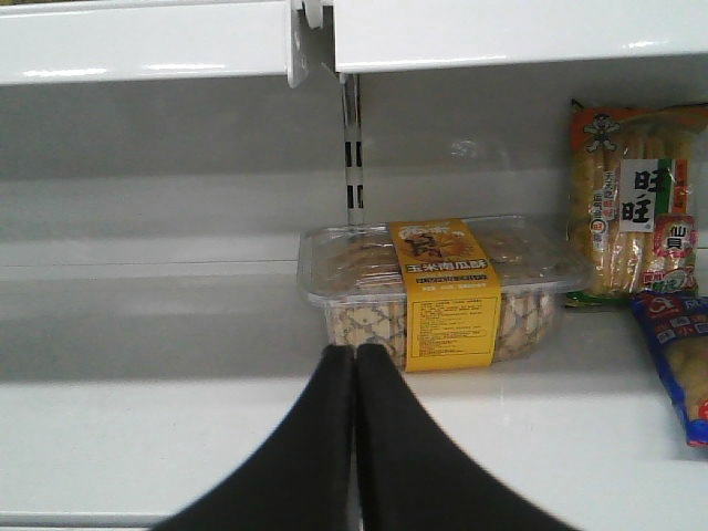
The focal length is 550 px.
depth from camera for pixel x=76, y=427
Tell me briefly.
The camera is 436 mm from pixel x=76, y=427.
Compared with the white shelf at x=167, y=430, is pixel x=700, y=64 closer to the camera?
No.
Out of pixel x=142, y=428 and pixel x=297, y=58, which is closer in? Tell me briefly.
The nearer one is pixel x=297, y=58.
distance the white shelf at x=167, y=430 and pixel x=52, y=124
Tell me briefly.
I get 379 mm.
